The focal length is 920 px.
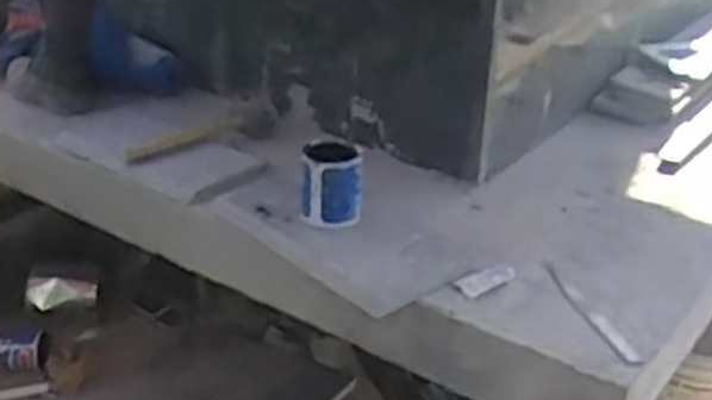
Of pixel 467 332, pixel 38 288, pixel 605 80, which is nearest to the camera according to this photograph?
pixel 467 332

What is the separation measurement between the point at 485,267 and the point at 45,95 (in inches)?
43.22

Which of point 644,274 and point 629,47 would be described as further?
point 629,47

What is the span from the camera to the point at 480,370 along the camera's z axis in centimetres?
134.5

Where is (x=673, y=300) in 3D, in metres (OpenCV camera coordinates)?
(0.499, 0.158, 1.461)

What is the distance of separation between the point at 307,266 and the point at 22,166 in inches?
30.05

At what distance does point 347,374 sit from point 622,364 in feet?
2.789

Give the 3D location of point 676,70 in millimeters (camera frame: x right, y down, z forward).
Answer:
(813, -328, 2343)

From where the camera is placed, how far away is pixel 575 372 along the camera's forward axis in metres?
1.277

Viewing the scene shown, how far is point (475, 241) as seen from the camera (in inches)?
59.08

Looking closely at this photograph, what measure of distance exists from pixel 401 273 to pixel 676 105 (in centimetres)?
119.0

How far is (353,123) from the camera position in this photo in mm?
1837

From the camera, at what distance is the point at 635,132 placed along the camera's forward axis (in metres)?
2.011

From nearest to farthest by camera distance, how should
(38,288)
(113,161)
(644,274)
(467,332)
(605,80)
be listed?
(467,332) < (644,274) < (113,161) < (605,80) < (38,288)

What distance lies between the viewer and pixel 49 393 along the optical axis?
7.091ft

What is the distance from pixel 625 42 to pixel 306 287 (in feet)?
3.834

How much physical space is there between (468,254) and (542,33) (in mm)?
1162

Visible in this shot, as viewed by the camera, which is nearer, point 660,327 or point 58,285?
point 660,327

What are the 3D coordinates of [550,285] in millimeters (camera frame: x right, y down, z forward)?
(299, 131, 1424)

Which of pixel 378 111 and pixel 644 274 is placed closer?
pixel 644 274

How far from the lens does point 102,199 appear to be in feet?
5.770

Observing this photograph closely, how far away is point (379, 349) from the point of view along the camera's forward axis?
1.418 meters

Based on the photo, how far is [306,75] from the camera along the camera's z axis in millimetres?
2011
